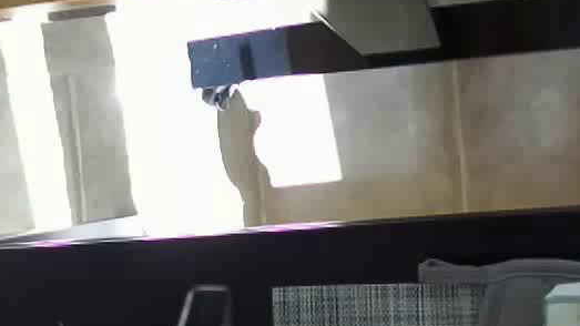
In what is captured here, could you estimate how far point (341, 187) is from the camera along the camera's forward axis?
1372 mm

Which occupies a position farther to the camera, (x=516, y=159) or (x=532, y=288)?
(x=516, y=159)

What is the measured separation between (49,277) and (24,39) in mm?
1063

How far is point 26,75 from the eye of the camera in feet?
4.95

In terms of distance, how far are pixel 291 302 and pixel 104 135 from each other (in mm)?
1041

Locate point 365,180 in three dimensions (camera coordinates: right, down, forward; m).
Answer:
(0.125, 0.030, 1.361)

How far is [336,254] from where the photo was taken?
49.3 centimetres

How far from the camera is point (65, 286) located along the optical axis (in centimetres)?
53.7

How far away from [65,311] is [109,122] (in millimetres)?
966

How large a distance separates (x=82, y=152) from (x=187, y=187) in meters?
0.21

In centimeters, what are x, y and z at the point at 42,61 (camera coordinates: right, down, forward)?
(-45.0, -18.3, 150.0)

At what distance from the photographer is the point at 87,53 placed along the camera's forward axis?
4.846 feet

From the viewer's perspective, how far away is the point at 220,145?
142.2cm

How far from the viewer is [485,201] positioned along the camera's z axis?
4.315 ft

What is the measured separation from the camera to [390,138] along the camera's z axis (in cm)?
134.8

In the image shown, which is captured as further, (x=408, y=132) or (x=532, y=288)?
(x=408, y=132)

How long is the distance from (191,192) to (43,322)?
899mm

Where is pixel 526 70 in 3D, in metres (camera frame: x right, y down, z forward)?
(0.370, -0.144, 1.292)

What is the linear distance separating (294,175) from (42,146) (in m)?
0.48

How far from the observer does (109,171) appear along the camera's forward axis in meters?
1.48
